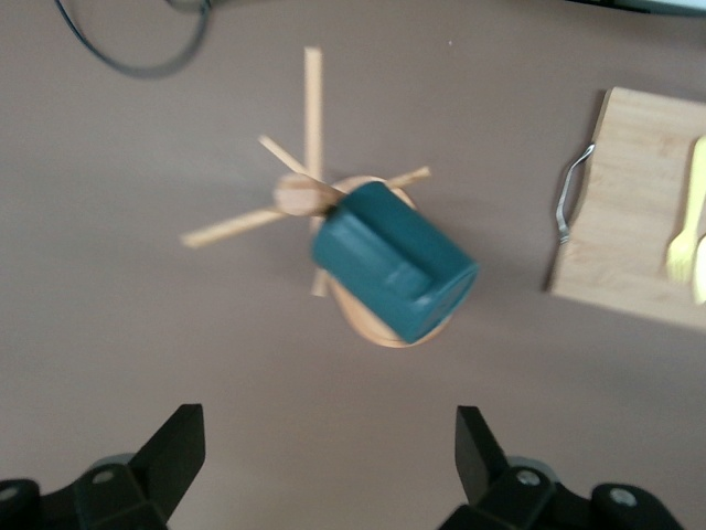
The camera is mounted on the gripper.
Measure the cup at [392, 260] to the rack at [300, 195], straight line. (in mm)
approximately 66 millimetres

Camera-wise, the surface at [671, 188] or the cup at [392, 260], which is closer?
the cup at [392, 260]

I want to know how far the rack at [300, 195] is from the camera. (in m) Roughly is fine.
approximately 0.24 metres

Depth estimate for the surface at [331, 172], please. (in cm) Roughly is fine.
approximately 53 centimetres

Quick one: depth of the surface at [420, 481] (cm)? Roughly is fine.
approximately 56 centimetres

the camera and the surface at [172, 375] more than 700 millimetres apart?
no

